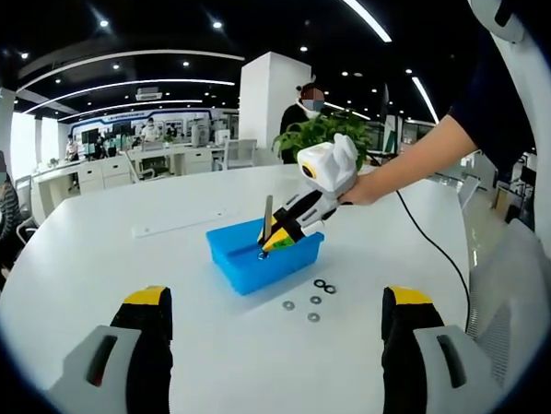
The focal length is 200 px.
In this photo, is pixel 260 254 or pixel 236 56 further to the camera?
pixel 236 56

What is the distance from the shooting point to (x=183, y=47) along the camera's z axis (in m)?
2.430

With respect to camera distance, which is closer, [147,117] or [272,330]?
[272,330]

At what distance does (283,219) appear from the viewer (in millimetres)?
304

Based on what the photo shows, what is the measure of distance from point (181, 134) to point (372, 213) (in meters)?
5.904

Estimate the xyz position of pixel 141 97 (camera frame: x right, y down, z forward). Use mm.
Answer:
(-3856, -3114, 3921)

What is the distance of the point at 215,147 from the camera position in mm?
2590

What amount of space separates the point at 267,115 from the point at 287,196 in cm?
275.0

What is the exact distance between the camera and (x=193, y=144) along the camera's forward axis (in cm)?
302.7

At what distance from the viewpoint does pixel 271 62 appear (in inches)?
106.56

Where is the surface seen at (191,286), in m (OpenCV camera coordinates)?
(-0.127, 0.120, 0.257)

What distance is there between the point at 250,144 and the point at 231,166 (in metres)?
0.395

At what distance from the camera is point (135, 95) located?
3864 millimetres

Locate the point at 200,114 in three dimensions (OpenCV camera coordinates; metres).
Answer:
(-2.304, -2.809, 5.166)

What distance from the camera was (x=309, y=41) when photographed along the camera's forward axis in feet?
8.025

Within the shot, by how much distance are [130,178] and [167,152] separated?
0.733 m

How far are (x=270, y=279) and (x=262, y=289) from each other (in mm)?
19

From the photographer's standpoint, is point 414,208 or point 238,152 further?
point 238,152

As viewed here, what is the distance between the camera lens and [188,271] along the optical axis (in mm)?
287

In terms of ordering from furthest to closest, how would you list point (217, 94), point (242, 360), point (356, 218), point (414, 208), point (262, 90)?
point (217, 94) > point (262, 90) > point (414, 208) > point (356, 218) > point (242, 360)

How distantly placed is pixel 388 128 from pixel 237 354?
7.382 ft

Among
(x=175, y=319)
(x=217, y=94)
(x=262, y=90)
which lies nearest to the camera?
(x=175, y=319)

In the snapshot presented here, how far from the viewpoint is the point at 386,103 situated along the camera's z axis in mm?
1518
